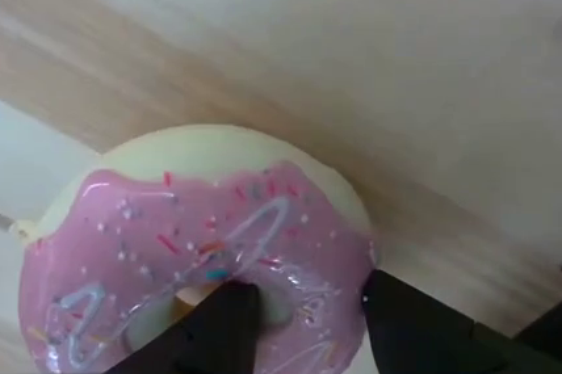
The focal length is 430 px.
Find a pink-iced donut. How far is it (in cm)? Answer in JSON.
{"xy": [156, 232], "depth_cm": 8.7}
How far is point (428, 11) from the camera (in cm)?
8.6
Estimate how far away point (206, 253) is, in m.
0.09
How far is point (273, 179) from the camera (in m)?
0.09
